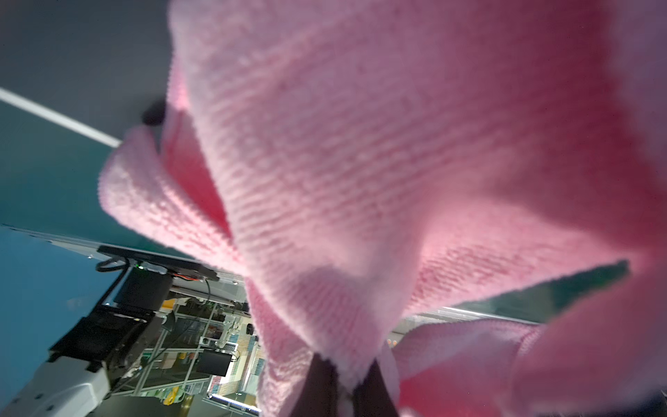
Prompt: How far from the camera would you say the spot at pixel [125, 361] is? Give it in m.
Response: Approximately 0.320 metres.

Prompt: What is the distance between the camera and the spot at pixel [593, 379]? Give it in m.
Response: 0.091 metres.

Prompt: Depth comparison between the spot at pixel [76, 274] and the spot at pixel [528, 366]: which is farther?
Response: The spot at pixel [76, 274] is the farther one.

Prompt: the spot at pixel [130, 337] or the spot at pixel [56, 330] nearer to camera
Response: The spot at pixel [130, 337] is the nearer one.

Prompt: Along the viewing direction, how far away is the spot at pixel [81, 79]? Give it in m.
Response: 0.074 metres or so.

